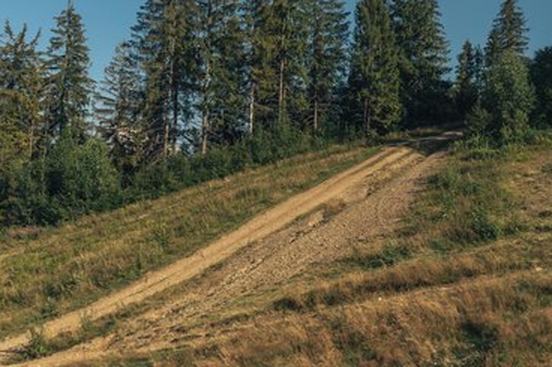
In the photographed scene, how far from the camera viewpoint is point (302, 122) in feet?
183

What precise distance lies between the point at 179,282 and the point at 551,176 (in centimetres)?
1878

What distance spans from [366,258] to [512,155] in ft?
49.8

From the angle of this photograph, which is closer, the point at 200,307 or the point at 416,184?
the point at 200,307

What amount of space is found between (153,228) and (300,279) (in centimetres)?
1261

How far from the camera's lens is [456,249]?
17138mm

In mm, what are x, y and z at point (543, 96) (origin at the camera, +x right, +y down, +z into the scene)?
(22370, -7262, 37310)

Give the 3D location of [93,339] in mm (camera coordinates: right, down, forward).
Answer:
(-6006, 5147, 16760)

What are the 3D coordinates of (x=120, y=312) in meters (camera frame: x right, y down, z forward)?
(-5.67, 4.72, 18.45)

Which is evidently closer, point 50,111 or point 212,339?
point 212,339

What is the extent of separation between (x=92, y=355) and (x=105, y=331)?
2.00 meters

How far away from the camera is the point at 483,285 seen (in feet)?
39.5

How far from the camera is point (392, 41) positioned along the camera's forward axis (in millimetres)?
48072

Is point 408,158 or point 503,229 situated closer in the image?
point 503,229

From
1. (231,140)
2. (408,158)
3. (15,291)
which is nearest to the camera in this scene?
(15,291)

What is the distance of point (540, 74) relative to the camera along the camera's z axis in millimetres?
45115

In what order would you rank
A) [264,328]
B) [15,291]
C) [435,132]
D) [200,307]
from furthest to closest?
[435,132] → [15,291] → [200,307] → [264,328]

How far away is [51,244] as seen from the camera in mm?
31703

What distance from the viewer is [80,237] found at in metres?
31.6

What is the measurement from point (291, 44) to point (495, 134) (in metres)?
24.2

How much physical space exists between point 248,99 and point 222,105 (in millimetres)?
3021

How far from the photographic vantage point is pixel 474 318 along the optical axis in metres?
10.3

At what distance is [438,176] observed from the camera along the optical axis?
26.3 meters
